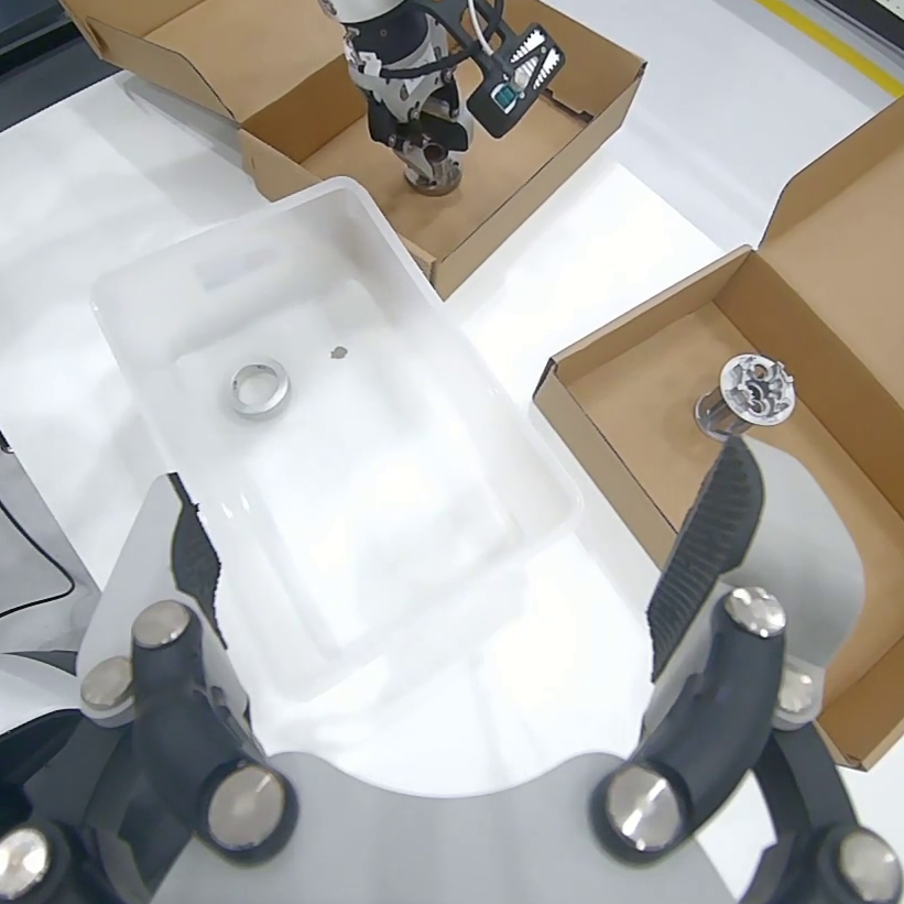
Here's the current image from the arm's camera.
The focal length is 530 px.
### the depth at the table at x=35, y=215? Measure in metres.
Roughly 0.460 m

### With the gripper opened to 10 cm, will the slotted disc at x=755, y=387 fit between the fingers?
Yes

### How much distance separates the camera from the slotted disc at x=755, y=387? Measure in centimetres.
Roughly 39.2 cm

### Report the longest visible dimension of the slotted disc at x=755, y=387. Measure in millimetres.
Roughly 76 mm

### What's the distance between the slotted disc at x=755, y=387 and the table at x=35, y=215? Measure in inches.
Roughly 25.1 in

